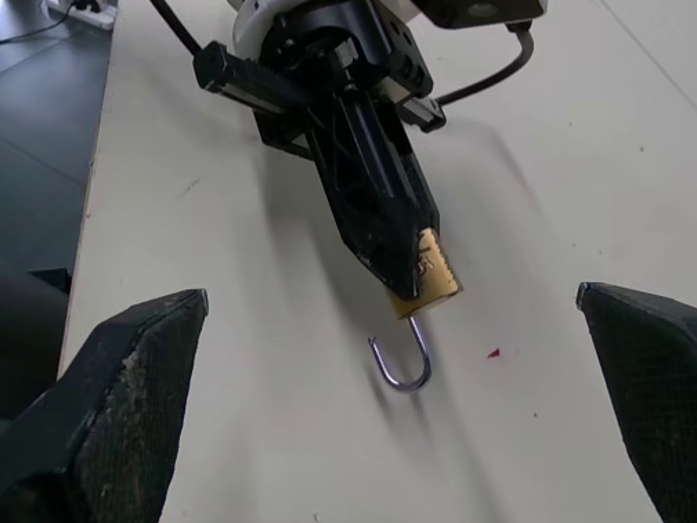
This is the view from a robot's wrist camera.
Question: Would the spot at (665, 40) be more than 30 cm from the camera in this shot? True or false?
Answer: True.

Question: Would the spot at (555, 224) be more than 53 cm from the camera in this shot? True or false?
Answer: False.

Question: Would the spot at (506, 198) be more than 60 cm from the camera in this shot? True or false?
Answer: False.

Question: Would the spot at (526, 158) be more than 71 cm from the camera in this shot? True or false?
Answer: False.

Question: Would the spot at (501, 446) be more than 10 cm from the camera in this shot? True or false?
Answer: True.

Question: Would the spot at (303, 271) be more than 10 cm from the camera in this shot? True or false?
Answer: True.

